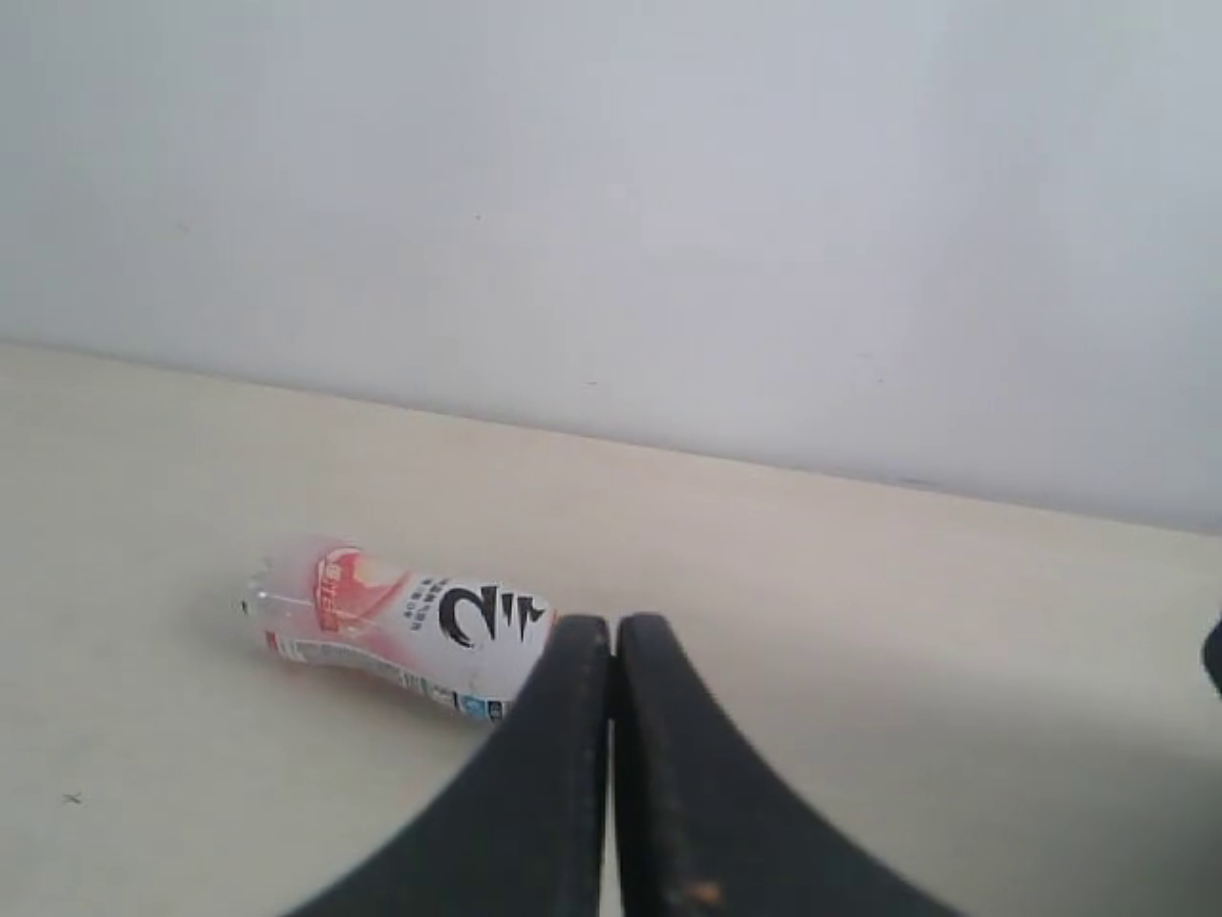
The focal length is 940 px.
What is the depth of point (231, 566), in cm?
57.4
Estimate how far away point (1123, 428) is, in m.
0.641
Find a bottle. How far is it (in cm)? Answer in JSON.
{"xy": [455, 640], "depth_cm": 46.2}
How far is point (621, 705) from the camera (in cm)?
9.9
